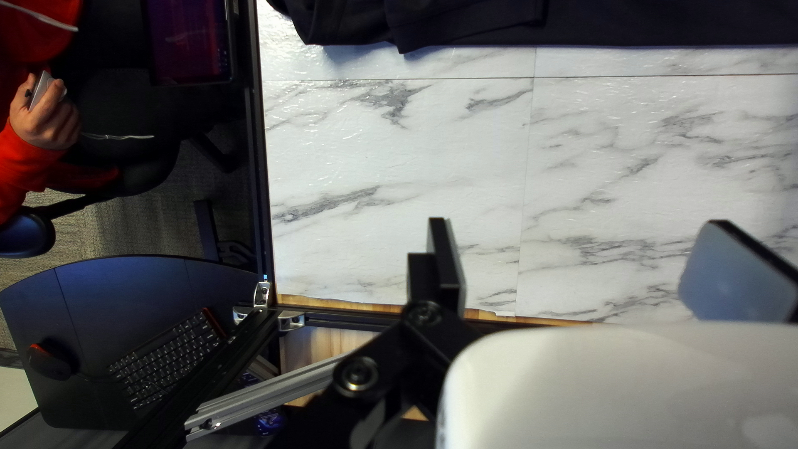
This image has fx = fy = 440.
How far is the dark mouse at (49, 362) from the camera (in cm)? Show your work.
Actual size ≈ 6.5 cm
Endpoints: (43, 375), (57, 348)
Size in pixels = √((57 − 43)² + (375 − 348)²) = 30 px
Distance = focal length × actual size ÷ size in pixels = 440 × 6.5 ÷ 30 = 95.3 cm
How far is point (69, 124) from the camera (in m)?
0.676
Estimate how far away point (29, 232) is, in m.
0.790
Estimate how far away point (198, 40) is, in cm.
53.3
